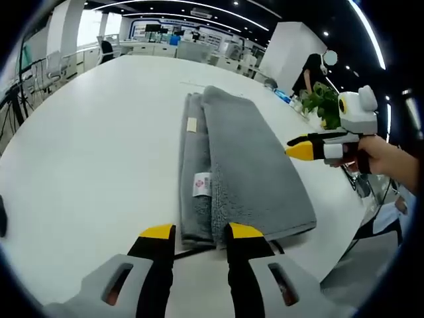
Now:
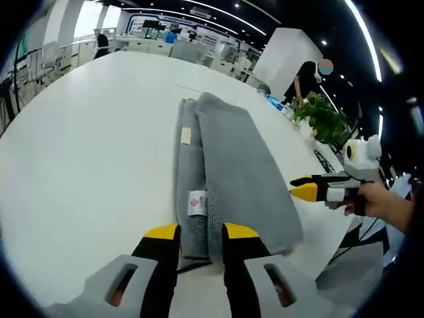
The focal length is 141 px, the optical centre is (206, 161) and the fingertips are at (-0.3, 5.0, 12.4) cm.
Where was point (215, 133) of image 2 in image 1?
[221, 121]
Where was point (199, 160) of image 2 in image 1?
[204, 146]
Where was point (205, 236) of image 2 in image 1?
[209, 216]
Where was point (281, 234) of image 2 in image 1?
[292, 217]
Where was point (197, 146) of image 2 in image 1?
[203, 133]
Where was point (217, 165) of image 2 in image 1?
[223, 153]
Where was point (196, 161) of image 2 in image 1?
[202, 147]
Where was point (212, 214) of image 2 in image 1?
[216, 194]
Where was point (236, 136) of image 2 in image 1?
[242, 124]
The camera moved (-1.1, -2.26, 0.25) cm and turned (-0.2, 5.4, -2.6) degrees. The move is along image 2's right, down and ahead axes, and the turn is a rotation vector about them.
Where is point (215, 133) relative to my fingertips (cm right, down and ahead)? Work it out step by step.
Same point in image 1: (221, 121)
Lens distortion: too large to triangulate
Depth by eye: about 25.6 cm
Right of the camera = (x - centre x) * depth / focal length = (215 - 206) * 25.6 / 141 = 1.6 cm
Down from the camera = (y - centre y) * depth / focal length = (133 - 161) * 25.6 / 141 = -5.1 cm
From the fingertips = (right, down, depth) - fingertips = (1.6, -5.1, 25.6) - (-0.3, 5.0, 12.4) = (1.9, -10.1, 13.2) cm
Would closing now pinch that exact spot? no
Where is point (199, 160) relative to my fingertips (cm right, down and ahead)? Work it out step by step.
Same point in image 1: (204, 146)
Lens distortion: small
Corrected for the turn = (204, 146) rotated by (0.2, -5.4, 2.6) degrees = (191, 145)
Shift in y = 145 - 160 = -15 px
Pixels from centre = 145 - 161 = -16 px
Depth = (focal length * move down - pixels from centre * move ahead) / shift = (141 * (-2.26) - (-16) * 0.25) / (-15) = (-318.66 - (-4)) / (-15) = -314.66 / (-15) = 21.0 cm
Right of the camera = (x - centre x) * depth / focal length = (199 - 206) * 21.0 / 141 = -1.0 cm
Down from the camera = (y - centre y) * depth / focal length = (160 - 161) * 21.0 / 141 = -0.1 cm
From the fingertips = (right, down, depth) - fingertips = (-1.0, -0.1, 21.0) - (-0.3, 5.0, 12.4) = (-0.7, -5.1, 8.6) cm
Would closing now pinch that exact spot? no
